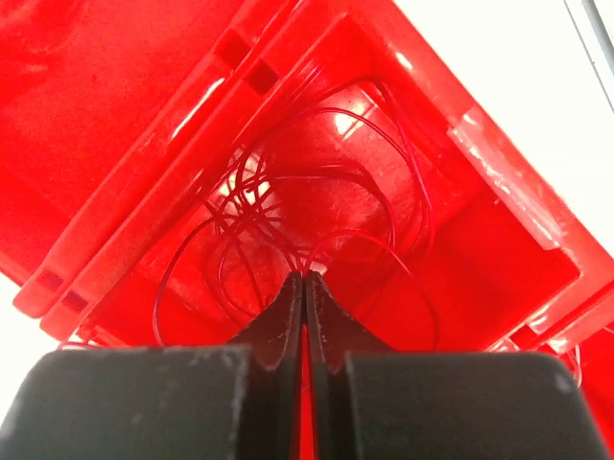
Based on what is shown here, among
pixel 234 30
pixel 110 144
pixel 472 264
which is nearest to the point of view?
pixel 234 30

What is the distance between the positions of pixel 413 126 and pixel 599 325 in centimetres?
10.0

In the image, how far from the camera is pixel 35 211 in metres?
0.174

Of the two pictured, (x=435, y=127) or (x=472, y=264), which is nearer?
(x=435, y=127)

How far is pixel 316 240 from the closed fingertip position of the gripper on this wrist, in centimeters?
3.9

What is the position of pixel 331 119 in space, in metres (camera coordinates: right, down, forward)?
(0.010, -0.052, 0.166)

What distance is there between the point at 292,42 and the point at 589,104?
0.499ft

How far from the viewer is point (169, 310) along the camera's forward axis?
0.627 feet

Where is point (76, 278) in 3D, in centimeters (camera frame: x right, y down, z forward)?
(-7.1, 1.3, 11.3)

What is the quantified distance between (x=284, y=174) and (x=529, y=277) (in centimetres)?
10.7

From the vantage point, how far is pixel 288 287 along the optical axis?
0.404 ft

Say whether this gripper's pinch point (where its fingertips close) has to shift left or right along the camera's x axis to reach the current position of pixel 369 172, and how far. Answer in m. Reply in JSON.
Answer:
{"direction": "right", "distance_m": 0.030}

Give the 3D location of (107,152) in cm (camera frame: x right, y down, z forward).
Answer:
(-9.4, -3.9, 17.5)

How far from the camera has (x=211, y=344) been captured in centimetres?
19.4

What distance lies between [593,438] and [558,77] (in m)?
0.182

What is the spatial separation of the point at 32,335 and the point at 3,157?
102 mm

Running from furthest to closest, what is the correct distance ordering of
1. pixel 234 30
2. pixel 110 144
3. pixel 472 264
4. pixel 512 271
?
pixel 110 144 > pixel 472 264 > pixel 512 271 > pixel 234 30

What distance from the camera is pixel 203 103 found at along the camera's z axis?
96mm

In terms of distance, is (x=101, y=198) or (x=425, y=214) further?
(x=425, y=214)

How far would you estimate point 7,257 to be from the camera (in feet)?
0.490

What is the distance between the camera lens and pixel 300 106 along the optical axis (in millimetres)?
164

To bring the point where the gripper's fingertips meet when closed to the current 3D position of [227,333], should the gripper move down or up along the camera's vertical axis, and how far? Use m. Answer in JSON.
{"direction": "down", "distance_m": 0.037}

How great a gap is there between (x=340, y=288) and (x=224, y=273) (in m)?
0.060

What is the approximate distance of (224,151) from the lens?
103mm

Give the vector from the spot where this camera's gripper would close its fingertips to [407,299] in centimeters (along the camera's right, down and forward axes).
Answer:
(4.7, 1.2, 2.4)

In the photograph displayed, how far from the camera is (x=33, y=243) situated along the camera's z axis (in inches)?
6.32

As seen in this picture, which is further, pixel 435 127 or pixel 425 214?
pixel 425 214
